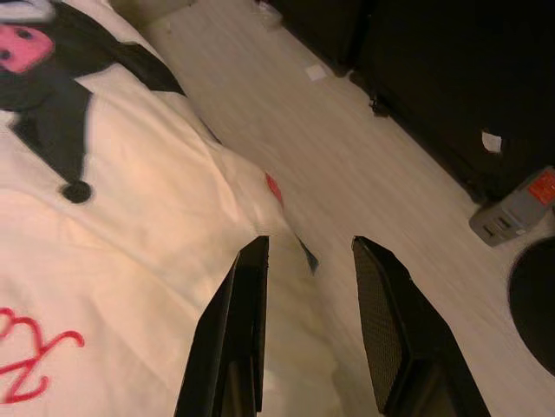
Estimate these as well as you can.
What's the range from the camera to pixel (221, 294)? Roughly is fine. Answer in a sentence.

The distance between the camera and pixel (221, 294) comes out to 81 mm.

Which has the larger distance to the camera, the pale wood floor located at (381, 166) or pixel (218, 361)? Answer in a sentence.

Between the pale wood floor located at (381, 166) and pixel (218, 361), the more distant from the lens is the pale wood floor located at (381, 166).

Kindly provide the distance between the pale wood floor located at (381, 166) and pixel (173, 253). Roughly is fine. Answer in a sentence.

The Euclidean distance from the pale wood floor located at (381, 166) to pixel (173, 253) measures 743 mm.

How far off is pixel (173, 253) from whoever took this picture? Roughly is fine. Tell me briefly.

Along the camera's viewing axis, pixel (173, 253) is 225 mm out.

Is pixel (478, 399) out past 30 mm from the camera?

Yep

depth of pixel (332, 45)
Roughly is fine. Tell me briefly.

The distance from the camera to pixel (332, 45) is 850 mm.

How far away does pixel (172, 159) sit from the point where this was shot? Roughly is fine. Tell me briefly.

Pixel (172, 159) is at a depth of 241 mm.

